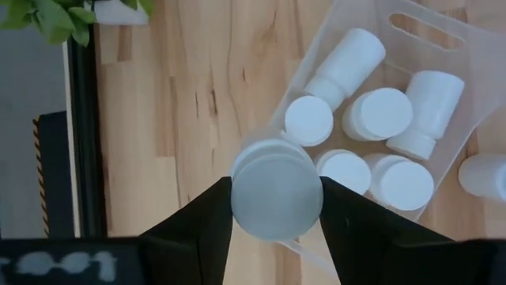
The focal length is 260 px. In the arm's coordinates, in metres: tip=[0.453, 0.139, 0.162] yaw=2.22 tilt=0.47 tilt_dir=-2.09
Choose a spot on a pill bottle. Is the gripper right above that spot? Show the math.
Pill bottle: at (276, 192)
Where the gripper would land: (278, 189)
Gap right in the image: about 0.001 m
Gap up in the image: about 0.000 m
Image right, in the arm's axes = (cos(yaw), sin(yaw)) = (cos(2.22), sin(2.22)) = (-0.605, 0.797)
Image up, in the arm's axes = (-sin(yaw), cos(yaw)) = (-0.797, -0.605)
Move = gap right * image right + gap up * image up = 0.001 * (-0.605, 0.797) + 0.000 * (-0.797, -0.605) = (-0.001, 0.001) m
Goal = tip + move = (0.453, 0.139) + (-0.001, 0.001) = (0.452, 0.140) m
Distance to move = sqrt((-0.001)^2 + 0.001^2) = 0.001 m
Lined up (within 0.02 m)? 0.001 < 0.02, so yes
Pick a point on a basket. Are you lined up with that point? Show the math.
Basket: at (443, 36)
Where the gripper would land: (278, 189)
Gap right in the image: about 0.145 m
Gap up in the image: about 0.133 m
Image right, in the arm's axes = (cos(yaw), sin(yaw)) = (cos(2.22), sin(2.22)) = (-0.605, 0.797)
Image up, in the arm's axes = (-sin(yaw), cos(yaw)) = (-0.797, -0.605)
Move = gap right * image right + gap up * image up = 0.145 * (-0.605, 0.797) + 0.133 * (-0.797, -0.605) = (-0.194, 0.035) m
Goal = tip + move = (0.453, 0.139) + (-0.194, 0.035) = (0.259, 0.174) m
Distance to move = sqrt((-0.194)^2 + 0.035^2) = 0.197 m
Lined up (within 0.02 m)? 0.197 >= 0.02, so no
